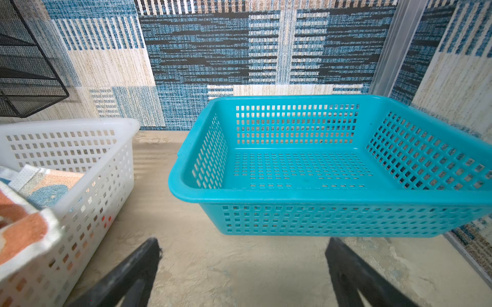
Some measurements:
A vertical line starts at the photo's centre and slides sideways. To cross the teal basket at (335, 165) before reaching a side edge, which way should it slide, left or right?
Answer: right
If you kept only the pixel columns with index below width / 2, would the part of the teal basket at (335, 165) still be visible?
Answer: no
If a hand at the photo's centre reaches for the white basket at (88, 146), does it go right or left?
Answer: left
